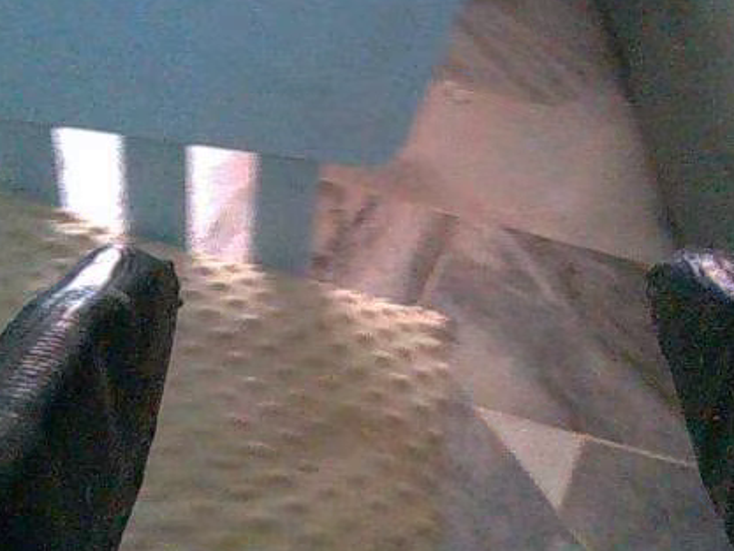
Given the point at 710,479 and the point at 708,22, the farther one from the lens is the point at 708,22.
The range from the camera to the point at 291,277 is 18 inches.
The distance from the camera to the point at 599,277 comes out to 39 inches.
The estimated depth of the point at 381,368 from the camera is 17 inches.
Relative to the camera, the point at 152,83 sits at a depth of 16 inches.
